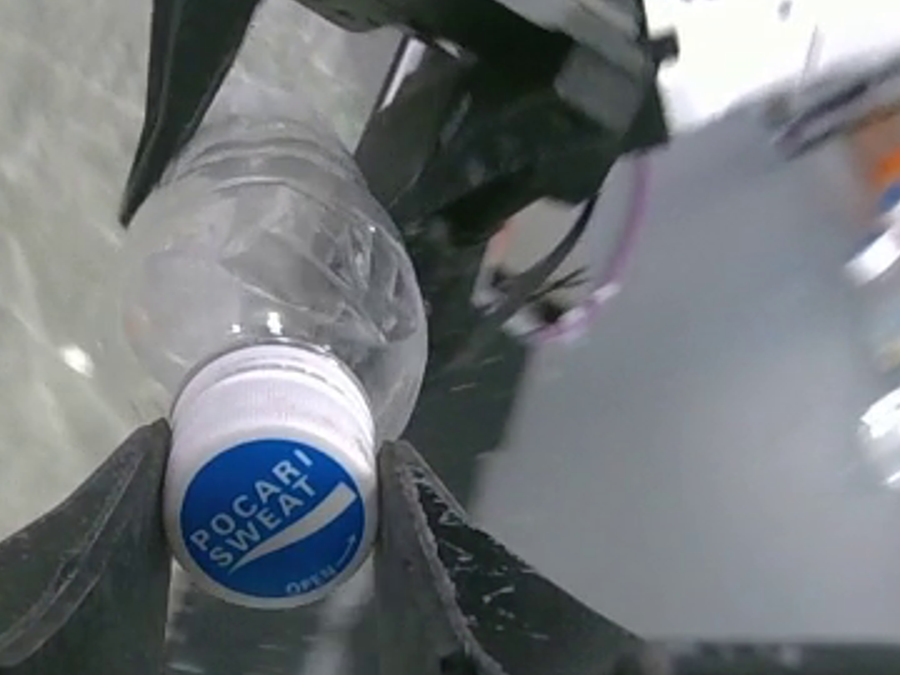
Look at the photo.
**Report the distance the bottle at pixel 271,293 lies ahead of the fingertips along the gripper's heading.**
Roughly 3.9 centimeters ahead of the tips.

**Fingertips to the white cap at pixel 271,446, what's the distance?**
roughly 2.2 centimeters

